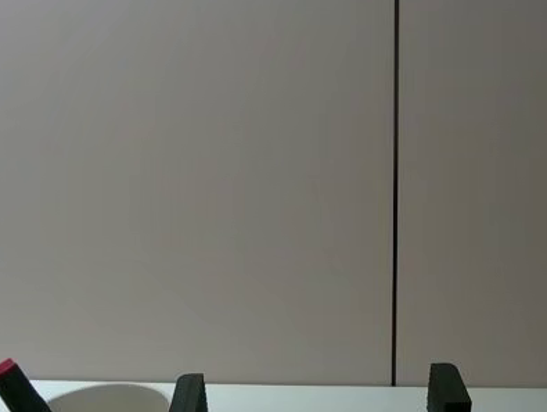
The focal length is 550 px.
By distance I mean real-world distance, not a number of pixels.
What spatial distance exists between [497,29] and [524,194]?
0.143 metres

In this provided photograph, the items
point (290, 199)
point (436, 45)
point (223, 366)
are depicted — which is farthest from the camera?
point (223, 366)

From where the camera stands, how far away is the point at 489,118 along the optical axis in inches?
18.25

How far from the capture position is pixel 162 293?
545 mm

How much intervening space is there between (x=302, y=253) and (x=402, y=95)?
0.170 meters

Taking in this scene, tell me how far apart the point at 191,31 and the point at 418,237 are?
275 millimetres

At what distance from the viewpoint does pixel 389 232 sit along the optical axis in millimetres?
500

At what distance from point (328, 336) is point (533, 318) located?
7.67 inches

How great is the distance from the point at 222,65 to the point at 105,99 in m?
0.113

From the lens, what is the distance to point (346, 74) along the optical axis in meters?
0.476

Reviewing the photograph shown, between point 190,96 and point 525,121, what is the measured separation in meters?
0.295

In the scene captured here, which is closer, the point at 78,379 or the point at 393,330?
the point at 393,330

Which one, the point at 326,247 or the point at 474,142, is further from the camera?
the point at 326,247

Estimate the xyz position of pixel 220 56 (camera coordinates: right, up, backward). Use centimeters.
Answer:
(-4.6, 13.2, -48.8)

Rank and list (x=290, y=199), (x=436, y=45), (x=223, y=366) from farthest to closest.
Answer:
(x=223, y=366) → (x=290, y=199) → (x=436, y=45)

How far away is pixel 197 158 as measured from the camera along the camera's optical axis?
511 millimetres

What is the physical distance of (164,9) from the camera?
0.486 metres

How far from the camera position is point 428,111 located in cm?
47.1

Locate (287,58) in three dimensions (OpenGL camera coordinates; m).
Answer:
(0.013, 0.128, -0.481)

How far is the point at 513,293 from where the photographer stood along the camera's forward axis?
49.4 cm

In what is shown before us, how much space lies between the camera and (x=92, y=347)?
1.868ft

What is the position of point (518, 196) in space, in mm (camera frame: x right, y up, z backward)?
(218, 9, -473)
